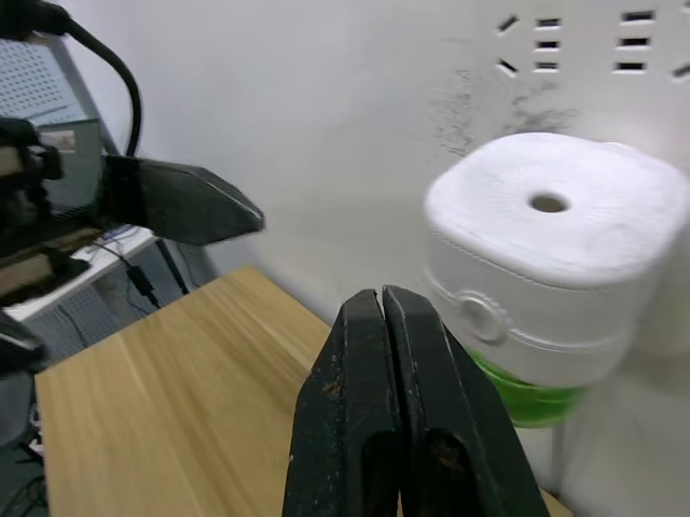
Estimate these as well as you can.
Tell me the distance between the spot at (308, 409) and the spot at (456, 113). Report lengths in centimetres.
18.2 centimetres
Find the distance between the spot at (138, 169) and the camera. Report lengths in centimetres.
15.0 centimetres
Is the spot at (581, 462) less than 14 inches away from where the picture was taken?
yes
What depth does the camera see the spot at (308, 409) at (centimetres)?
6.6 centimetres
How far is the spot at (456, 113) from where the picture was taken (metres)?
0.208 metres
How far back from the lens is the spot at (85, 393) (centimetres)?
45.2 centimetres
